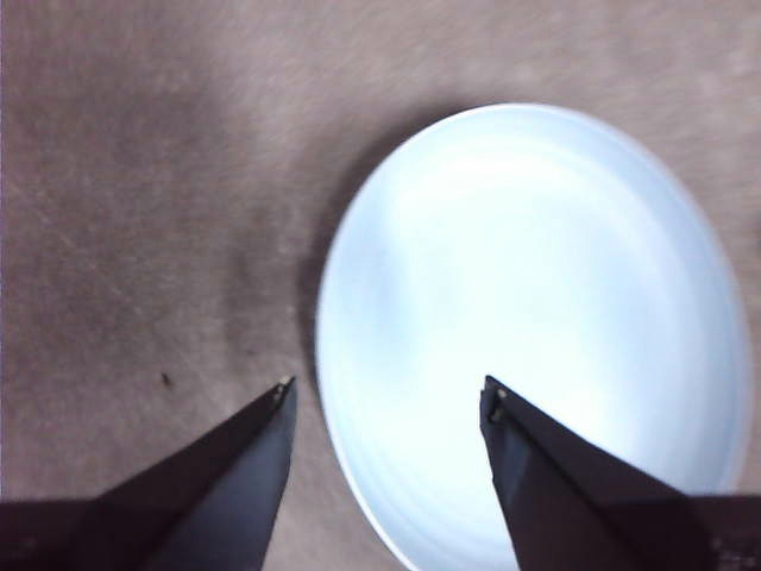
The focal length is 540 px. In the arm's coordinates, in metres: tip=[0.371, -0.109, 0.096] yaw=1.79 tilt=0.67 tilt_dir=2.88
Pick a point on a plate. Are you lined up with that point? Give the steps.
Plate: at (519, 246)
Spot straight below the gripper: (330, 400)
Gap right in the picture ≈ 0.088 m
Gap up in the picture ≈ 0.068 m
Picture right, in the arm's axes = (cos(yaw), sin(yaw)) = (cos(1.79), sin(1.79)) = (-0.217, 0.976)
Picture up, in the arm's axes = (-sin(yaw), cos(yaw)) = (-0.976, -0.217)
Move = gap right · picture right + gap up · picture up = 0.088 · (-0.217, 0.976) + 0.068 · (-0.976, -0.217) = (-0.085, 0.071) m
New position = tip + move = (0.371, -0.109) + (-0.085, 0.071) = (0.286, -0.038) m
Length of the move = √((-0.085)² + 0.071²) = 0.111 m
Lined up (within 0.02 m)? 0.111 ≥ 0.02, so no
